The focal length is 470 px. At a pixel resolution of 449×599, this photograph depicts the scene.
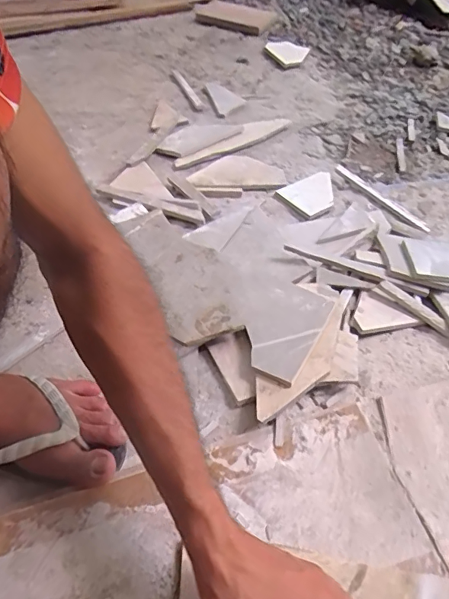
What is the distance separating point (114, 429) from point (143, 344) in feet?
0.591

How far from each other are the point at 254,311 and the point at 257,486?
201mm

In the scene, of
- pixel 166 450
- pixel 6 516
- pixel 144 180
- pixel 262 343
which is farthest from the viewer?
pixel 144 180

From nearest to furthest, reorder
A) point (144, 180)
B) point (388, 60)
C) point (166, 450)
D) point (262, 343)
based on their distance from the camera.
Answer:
point (166, 450) → point (262, 343) → point (144, 180) → point (388, 60)

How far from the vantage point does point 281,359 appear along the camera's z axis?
523 mm

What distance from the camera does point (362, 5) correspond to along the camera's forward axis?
133.5 cm

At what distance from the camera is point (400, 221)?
75.6 centimetres

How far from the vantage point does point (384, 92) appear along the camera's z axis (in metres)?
1.063

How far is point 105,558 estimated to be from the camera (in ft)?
1.405

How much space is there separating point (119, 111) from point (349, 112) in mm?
483

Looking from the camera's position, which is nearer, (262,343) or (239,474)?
(239,474)

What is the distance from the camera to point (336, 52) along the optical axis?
1183mm

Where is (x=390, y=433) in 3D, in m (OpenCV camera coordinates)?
(0.177, 0.142, 0.503)

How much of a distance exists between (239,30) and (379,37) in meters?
0.366

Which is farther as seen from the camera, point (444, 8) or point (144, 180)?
point (444, 8)

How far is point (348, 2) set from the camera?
138.2 cm

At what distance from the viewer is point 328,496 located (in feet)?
1.523

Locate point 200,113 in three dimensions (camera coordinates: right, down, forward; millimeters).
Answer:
(-50, -388, 985)

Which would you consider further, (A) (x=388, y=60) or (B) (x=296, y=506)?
(A) (x=388, y=60)

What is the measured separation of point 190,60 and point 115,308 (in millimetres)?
980

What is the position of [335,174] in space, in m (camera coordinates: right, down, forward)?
(0.197, -0.222, 0.836)

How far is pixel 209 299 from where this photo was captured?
1.903ft

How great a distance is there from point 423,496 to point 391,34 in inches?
47.58
